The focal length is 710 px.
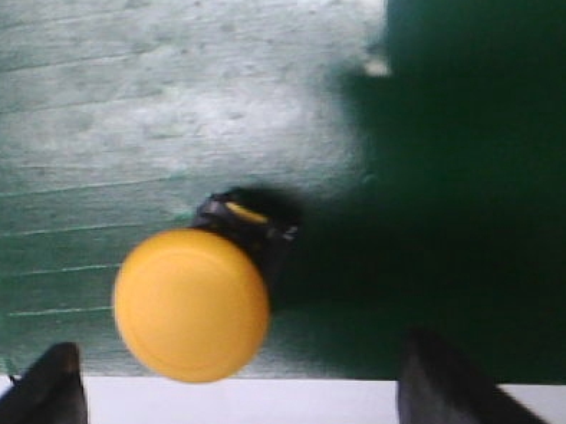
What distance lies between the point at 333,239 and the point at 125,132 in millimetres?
79

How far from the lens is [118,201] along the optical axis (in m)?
0.242

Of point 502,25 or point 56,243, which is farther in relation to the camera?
point 56,243

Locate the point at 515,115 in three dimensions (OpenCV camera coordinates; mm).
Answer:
(71, -29, 222)

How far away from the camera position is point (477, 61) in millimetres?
220

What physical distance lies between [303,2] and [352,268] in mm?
87

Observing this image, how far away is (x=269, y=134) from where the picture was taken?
231 millimetres

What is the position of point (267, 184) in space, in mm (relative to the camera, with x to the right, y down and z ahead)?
(-5, -9, 234)

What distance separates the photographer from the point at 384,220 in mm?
231

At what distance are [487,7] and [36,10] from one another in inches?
5.76

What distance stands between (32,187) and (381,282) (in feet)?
0.411

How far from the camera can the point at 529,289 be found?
0.754ft

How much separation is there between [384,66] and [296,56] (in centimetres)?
2.8

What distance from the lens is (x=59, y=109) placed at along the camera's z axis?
24.0 cm

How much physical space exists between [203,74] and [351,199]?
6.3 cm

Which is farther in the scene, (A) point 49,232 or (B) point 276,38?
(A) point 49,232

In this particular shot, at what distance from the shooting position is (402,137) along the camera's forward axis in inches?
8.91

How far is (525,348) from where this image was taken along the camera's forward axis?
0.233 m

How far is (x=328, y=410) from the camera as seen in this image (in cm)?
32.0

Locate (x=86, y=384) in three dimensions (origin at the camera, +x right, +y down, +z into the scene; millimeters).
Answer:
(-93, 82, 334)
